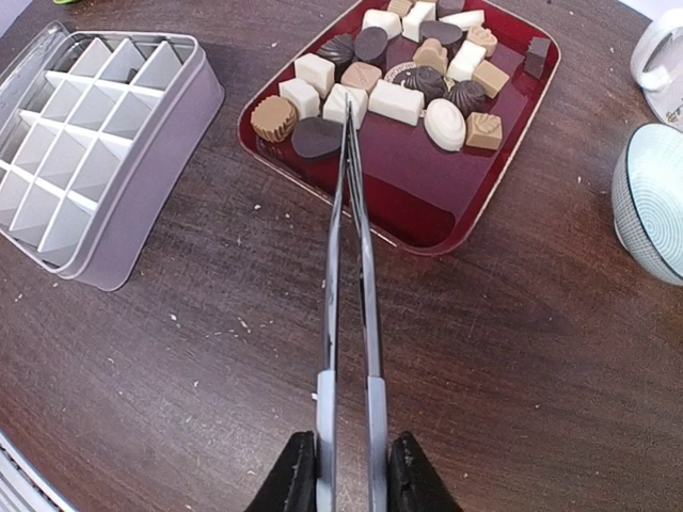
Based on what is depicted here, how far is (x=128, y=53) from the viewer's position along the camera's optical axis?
8.96 inches

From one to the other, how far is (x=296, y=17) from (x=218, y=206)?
0.628ft

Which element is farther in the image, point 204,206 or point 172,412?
point 204,206

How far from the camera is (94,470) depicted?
0.606 ft

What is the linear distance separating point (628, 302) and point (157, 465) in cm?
33.9

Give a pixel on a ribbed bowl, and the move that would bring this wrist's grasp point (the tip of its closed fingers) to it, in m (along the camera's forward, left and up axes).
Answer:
[651,197], offset (0.111, -0.228, 0.096)

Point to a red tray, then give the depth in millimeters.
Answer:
(427, 203), 223 millimeters

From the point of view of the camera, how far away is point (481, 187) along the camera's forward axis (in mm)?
220

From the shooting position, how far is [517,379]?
19.3 cm

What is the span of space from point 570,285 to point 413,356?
11.5 cm

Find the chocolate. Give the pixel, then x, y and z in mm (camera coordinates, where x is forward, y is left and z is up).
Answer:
(397, 101), at (228, -34, 101)

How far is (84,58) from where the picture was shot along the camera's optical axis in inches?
8.80

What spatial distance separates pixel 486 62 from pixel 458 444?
0.260 meters

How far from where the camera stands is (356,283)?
21.3 centimetres

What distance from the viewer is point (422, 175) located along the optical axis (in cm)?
22.9

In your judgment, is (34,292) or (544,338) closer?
(544,338)

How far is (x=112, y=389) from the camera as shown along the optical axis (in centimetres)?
20.1

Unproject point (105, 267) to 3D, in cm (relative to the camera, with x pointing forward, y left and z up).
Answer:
(19.4, 15.3, -0.9)

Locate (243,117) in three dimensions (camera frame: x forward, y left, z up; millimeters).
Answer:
(225, 69, 90)

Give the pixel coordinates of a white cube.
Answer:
(339, 105)

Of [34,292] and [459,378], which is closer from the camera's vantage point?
[459,378]
